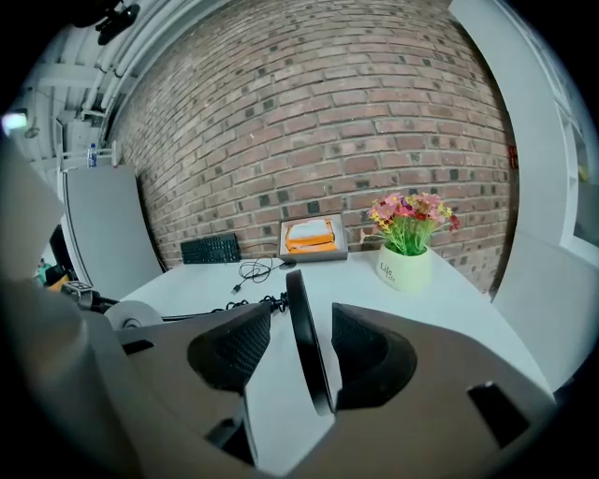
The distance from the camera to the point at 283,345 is 19.0 cm.
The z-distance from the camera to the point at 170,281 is 48.1 cm.
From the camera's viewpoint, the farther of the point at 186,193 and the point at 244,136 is the point at 186,193.
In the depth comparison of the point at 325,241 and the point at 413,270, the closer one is the point at 413,270.
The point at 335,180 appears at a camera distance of 42.8 cm.
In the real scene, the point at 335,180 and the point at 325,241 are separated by 20.5 cm, point to point.
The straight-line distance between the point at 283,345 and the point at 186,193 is 76.9 cm.
